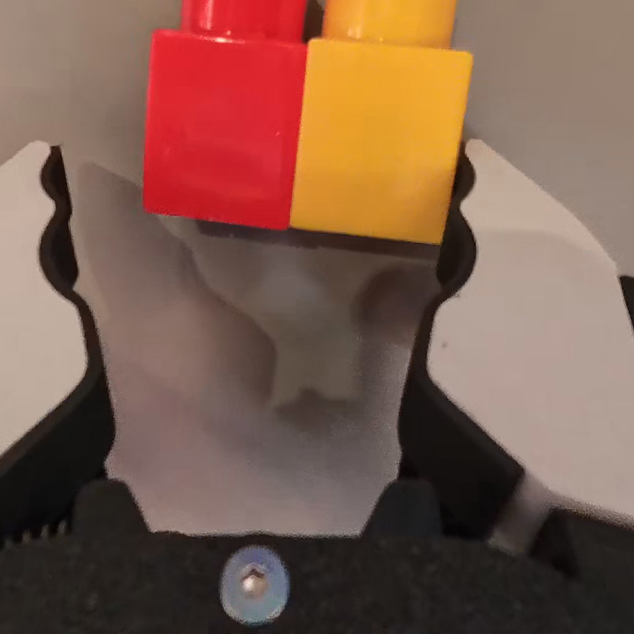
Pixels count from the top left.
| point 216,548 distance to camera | 5.7 cm |
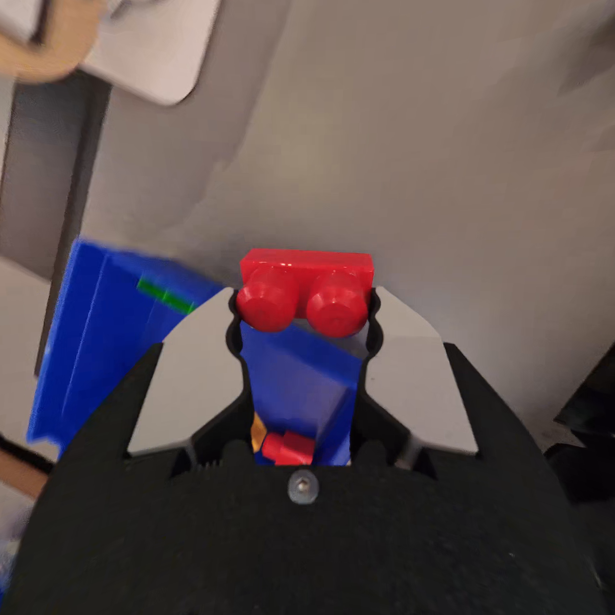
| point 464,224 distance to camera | 25.0 cm |
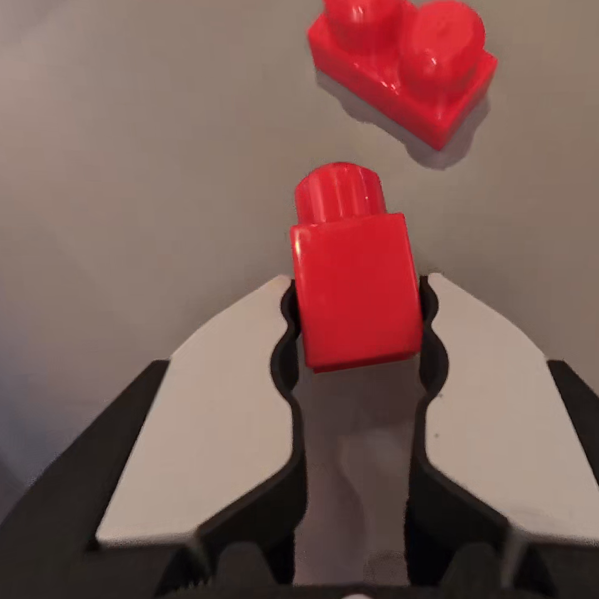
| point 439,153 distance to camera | 16.9 cm |
